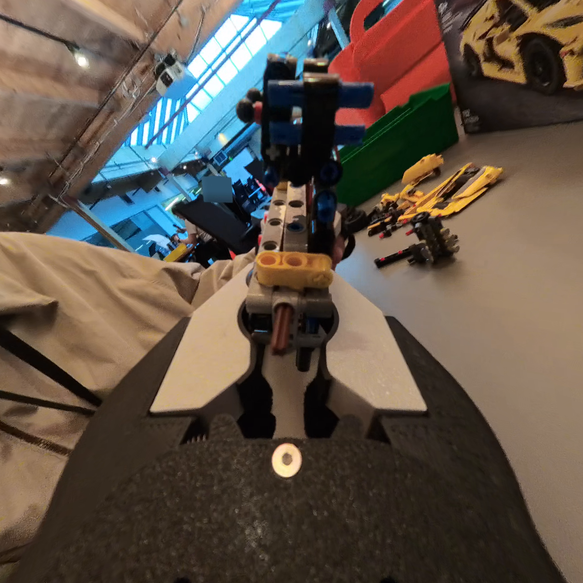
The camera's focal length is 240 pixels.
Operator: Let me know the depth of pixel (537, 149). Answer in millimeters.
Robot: It's about 320 mm away.
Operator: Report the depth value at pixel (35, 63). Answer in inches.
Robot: It's about 117.5 in away.
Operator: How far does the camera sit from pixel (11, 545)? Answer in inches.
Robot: 8.2 in, roughly.
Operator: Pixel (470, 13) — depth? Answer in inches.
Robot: Depth: 13.8 in.
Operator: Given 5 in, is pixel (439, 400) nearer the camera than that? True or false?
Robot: true
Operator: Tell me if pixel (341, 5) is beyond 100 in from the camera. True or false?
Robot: true
